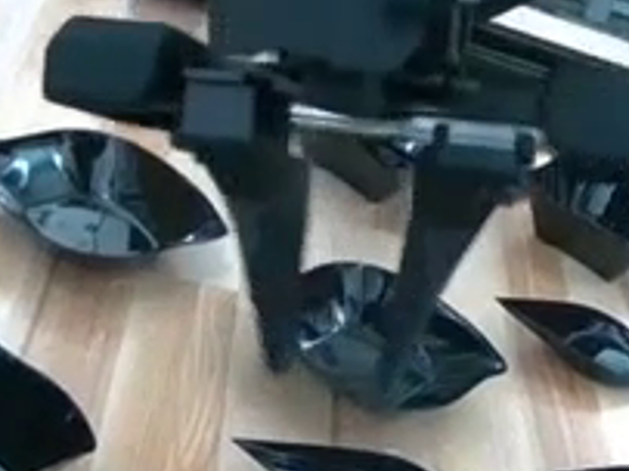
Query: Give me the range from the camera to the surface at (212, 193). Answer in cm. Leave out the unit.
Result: 52
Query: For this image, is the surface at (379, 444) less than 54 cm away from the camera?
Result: Yes
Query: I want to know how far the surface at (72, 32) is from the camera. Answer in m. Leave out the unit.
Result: 0.32
